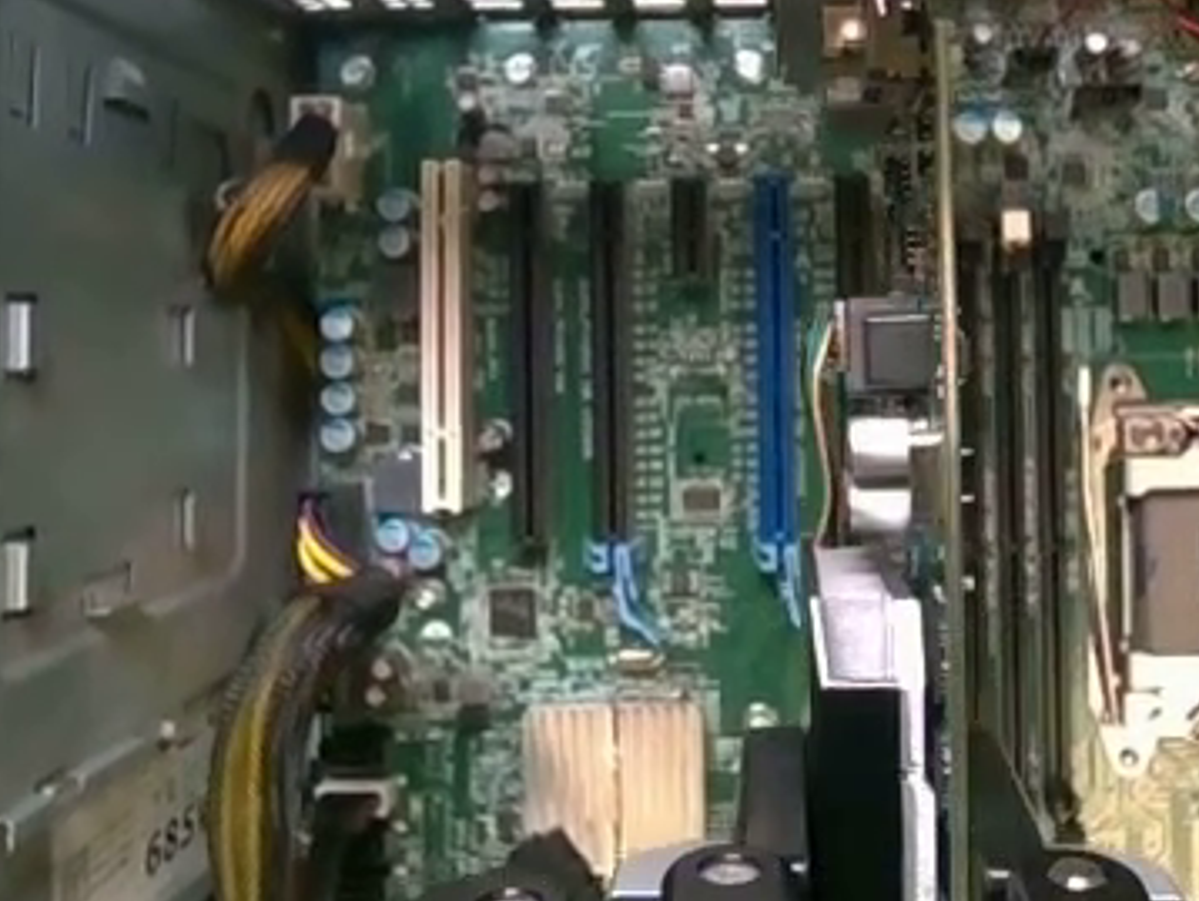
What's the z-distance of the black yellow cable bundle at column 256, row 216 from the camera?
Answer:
0.268 m.
